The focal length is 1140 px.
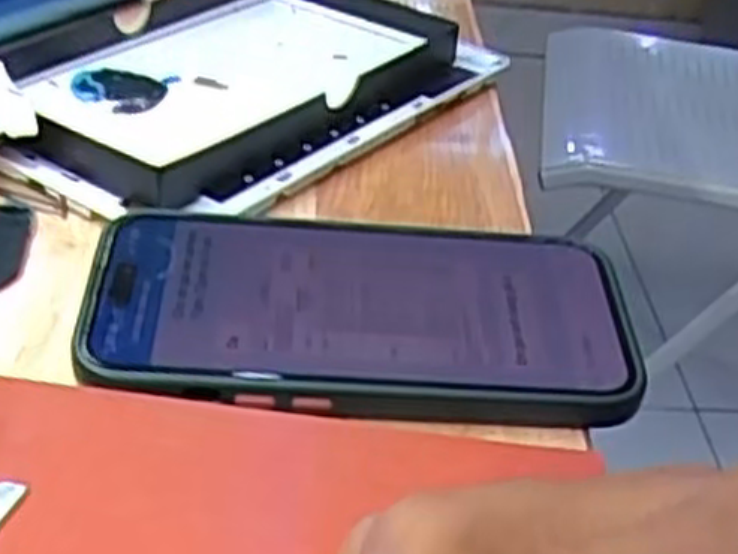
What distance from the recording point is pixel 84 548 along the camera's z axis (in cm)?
24.1

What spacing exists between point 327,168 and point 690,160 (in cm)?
94.9

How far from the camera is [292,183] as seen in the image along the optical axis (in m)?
0.39

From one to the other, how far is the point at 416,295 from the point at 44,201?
5.10 inches

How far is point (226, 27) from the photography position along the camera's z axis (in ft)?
1.55

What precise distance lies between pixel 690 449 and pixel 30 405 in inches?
47.90

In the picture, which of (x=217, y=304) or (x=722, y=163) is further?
(x=722, y=163)

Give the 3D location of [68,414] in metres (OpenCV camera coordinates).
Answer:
(-0.073, 0.033, 0.276)

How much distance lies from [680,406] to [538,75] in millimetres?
813

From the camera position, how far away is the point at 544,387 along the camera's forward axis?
293 millimetres

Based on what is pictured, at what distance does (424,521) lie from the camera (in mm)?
157

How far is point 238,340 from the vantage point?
297 millimetres

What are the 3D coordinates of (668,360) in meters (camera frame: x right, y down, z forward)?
(0.295, 0.082, 1.128)

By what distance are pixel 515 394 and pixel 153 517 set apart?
97 millimetres

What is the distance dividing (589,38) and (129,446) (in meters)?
1.02

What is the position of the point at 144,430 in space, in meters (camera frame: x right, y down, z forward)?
(-0.054, 0.037, 0.273)

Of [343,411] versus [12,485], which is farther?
[343,411]

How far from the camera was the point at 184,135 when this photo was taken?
461 mm

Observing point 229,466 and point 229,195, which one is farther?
point 229,195

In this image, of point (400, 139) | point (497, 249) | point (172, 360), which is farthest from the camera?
point (400, 139)

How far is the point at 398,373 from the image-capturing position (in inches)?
11.53

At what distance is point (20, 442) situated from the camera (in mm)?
265

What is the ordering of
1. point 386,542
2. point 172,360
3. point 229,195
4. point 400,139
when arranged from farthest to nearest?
1. point 400,139
2. point 229,195
3. point 172,360
4. point 386,542
